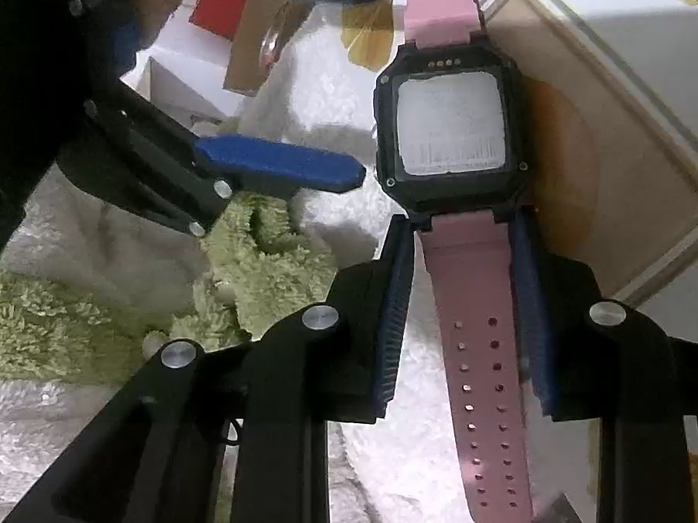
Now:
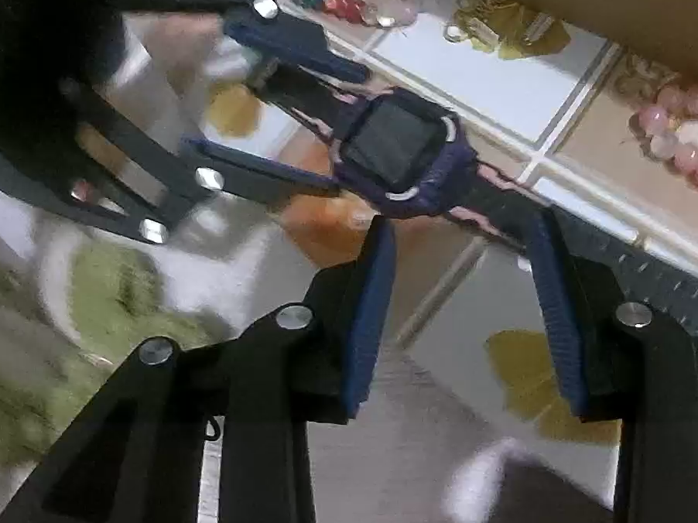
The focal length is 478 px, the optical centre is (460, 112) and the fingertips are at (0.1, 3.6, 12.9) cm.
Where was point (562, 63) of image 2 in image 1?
out of view
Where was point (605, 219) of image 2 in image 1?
out of view
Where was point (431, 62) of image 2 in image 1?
[606, 6]
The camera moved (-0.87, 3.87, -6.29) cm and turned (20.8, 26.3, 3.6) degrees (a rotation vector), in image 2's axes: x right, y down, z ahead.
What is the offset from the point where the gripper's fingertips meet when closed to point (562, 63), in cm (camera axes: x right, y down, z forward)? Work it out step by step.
Match in image 1: out of view, so can't triangulate
Depth by eye ≈ 17.9 cm
Right of the camera = (x - centre x) · depth / focal length = (562 - 460) · 17.9 / 478 = 3.8 cm
Down from the camera = (y - centre y) · depth / focal length = (63 - 112) · 17.9 / 478 = -1.8 cm
From the fingertips = (right, down, depth) - fingertips = (3.8, -1.8, 17.9) - (0.1, 3.6, 12.9) = (3.7, -5.4, 5.0) cm
Between the fingers? no
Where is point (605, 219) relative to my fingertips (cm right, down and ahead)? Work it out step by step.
Match in image 1: out of view, so can't triangulate
Depth by eye ≈ 14.5 cm
Right of the camera ≈ 4.6 cm
Down from the camera ≈ 3.4 cm
From the fingertips = (right, down, depth) - fingertips = (4.6, 3.4, 14.5) - (0.1, 3.6, 12.9) = (4.5, -0.2, 1.6) cm
Between the fingers? no
